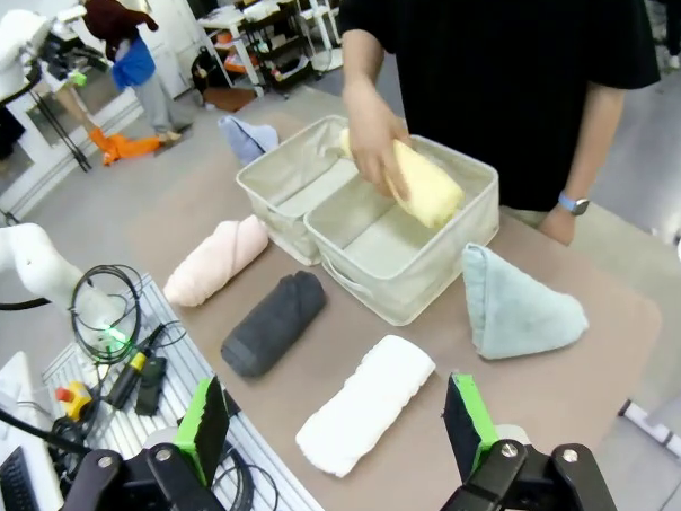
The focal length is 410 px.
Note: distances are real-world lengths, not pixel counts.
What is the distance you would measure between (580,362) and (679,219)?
1.74m

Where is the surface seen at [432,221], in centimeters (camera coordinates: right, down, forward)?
(14.6, -5.4, 64.1)

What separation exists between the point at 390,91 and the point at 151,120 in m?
1.95

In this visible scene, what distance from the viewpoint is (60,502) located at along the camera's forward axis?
2.174 ft

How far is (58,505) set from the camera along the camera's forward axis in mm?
655

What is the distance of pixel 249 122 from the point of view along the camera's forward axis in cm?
302.8

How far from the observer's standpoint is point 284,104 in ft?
10.02

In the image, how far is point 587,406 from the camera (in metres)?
0.49

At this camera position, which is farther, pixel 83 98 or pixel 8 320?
pixel 83 98

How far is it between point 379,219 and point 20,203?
4.39m

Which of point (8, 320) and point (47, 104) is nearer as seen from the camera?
point (8, 320)

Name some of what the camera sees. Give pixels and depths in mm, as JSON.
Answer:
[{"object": "white towel", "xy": [368, 405], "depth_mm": 523}]

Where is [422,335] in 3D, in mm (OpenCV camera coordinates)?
(132, 129, 643)

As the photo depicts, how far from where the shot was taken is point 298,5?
9.238 ft

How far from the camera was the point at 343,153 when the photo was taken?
96.4 cm

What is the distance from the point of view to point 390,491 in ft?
1.66

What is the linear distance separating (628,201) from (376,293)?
1.83 metres

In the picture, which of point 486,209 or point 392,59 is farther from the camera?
point 392,59
